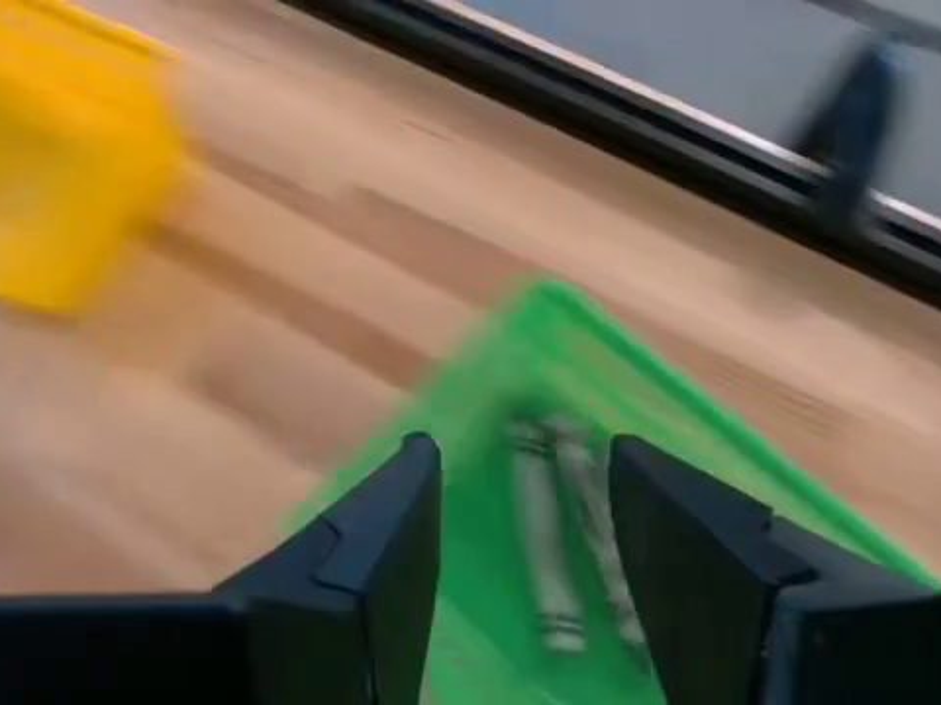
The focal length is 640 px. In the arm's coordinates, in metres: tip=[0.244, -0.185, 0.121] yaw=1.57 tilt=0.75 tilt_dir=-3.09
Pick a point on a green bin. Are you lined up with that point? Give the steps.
Green bin: pixel (649, 388)
Spot straight below the gripper: (523, 537)
Error right in the picture: about 0.040 m
Error up in the picture: about 0.041 m
Picture right, in the arm's axes = (cos(yaw), sin(yaw)) = (cos(1.57), sin(1.57)) = (0.001, 1.000)
Picture up, in the arm's axes = (-sin(yaw), cos(yaw)) = (-1.000, 0.001)
Move = error right * picture right + error up * picture up = 0.040 * (0.001, 1.000) + 0.041 * (-1.000, 0.001) = (-0.041, 0.040) m
New position = tip + move = (0.244, -0.185) + (-0.041, 0.040) = (0.203, -0.145) m
Length of the move = sqrt((-0.041)^2 + 0.040^2) = 0.057 m
Lined up (within 0.02 m)? 0.057 >= 0.02, so no
